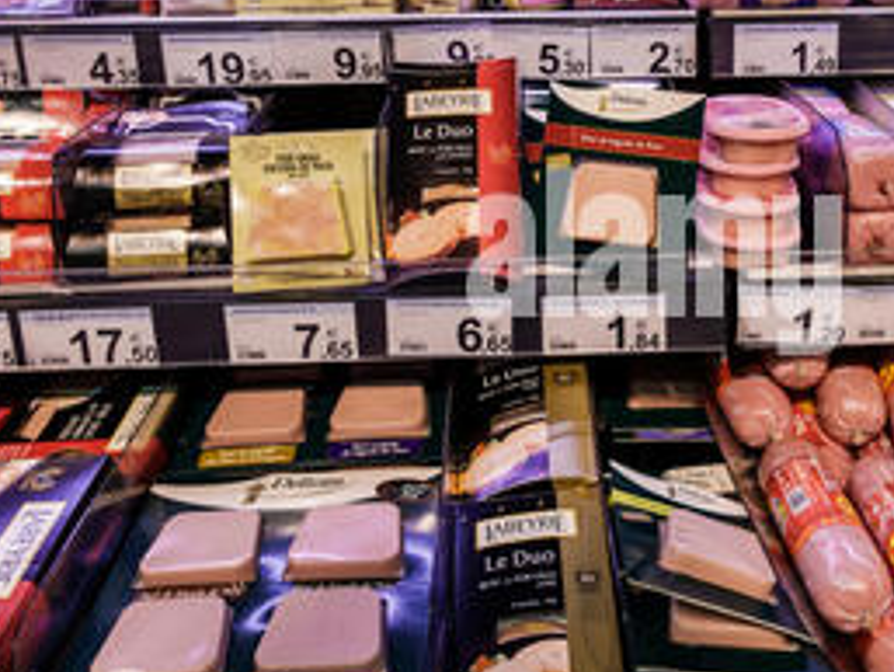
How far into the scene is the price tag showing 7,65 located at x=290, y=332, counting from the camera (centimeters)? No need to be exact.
86
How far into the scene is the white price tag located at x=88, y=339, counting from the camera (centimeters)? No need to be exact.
85
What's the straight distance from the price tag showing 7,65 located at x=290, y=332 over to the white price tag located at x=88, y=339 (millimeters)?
119
